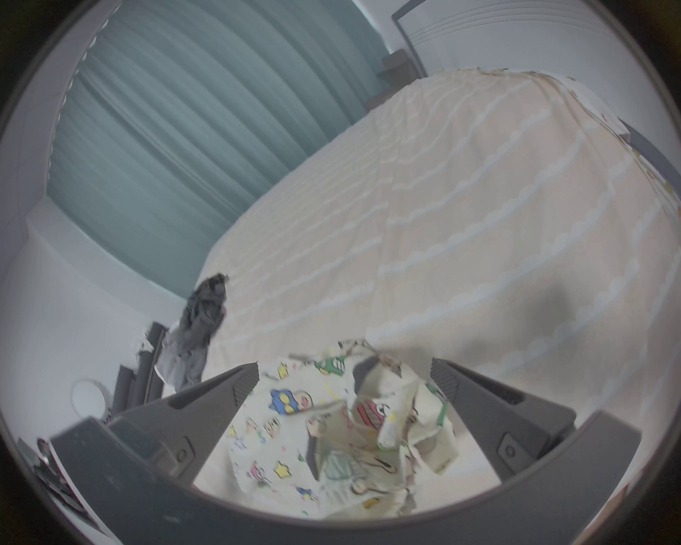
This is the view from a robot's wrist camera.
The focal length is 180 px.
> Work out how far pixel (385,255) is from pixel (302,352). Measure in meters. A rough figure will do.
0.19 metres
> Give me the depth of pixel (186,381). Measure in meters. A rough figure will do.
0.41 metres
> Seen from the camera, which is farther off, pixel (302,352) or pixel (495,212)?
Pixel (302,352)
